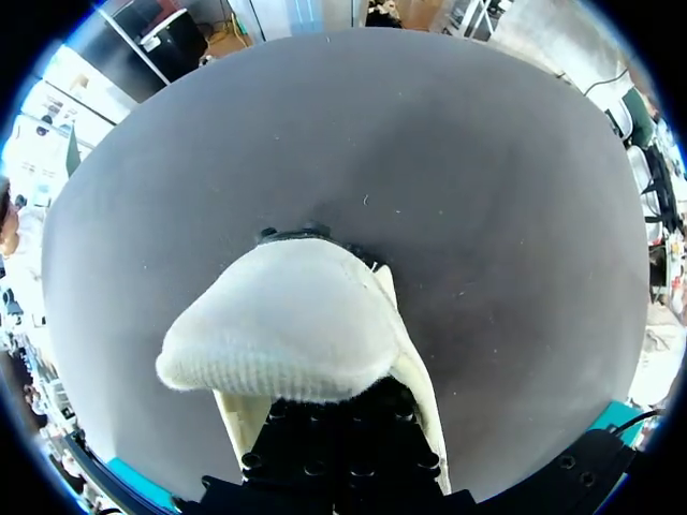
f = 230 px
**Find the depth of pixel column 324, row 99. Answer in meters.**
0.152m

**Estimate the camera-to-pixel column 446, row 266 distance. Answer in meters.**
0.144m

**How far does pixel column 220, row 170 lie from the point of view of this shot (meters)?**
0.153m

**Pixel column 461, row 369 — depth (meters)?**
0.140m

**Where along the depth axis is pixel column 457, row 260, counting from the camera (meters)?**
0.144m

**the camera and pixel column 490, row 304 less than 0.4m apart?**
Yes

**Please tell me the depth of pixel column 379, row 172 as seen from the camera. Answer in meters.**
0.148m

